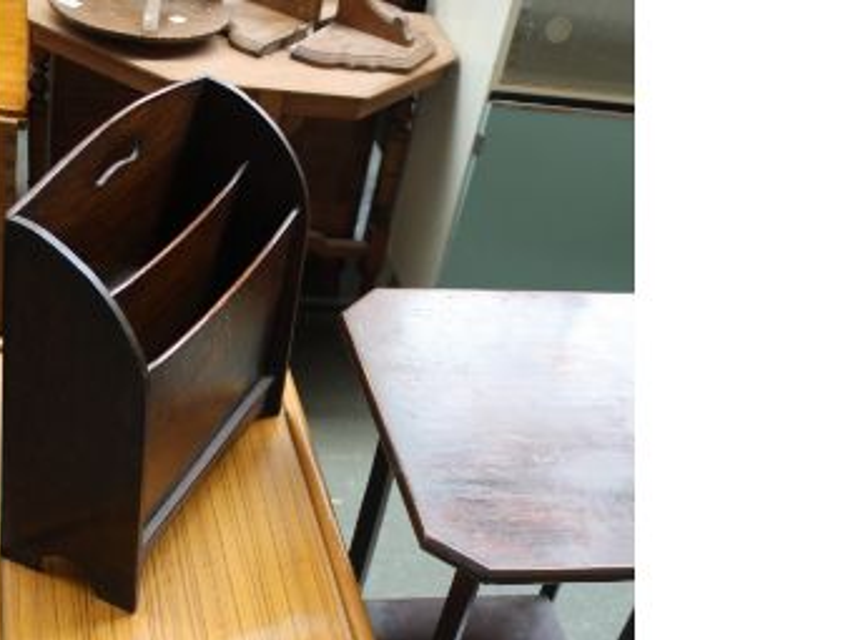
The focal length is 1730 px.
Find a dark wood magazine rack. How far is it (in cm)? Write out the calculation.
Pixel: (141, 325)
Edges: (66, 560), (222, 84)
Span in the image = sqrt((222 - 66)^2 + (560 - 84)^2) = 501 px
True span: about 51.4 cm
Distance = focal length * true span / span in the image = 1730 * 51.4 / 501 = 177.5 cm
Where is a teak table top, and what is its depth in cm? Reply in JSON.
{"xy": [204, 621], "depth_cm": 183.0}
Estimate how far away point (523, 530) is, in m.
1.775
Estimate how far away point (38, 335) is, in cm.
165.0
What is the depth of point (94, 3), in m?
2.832
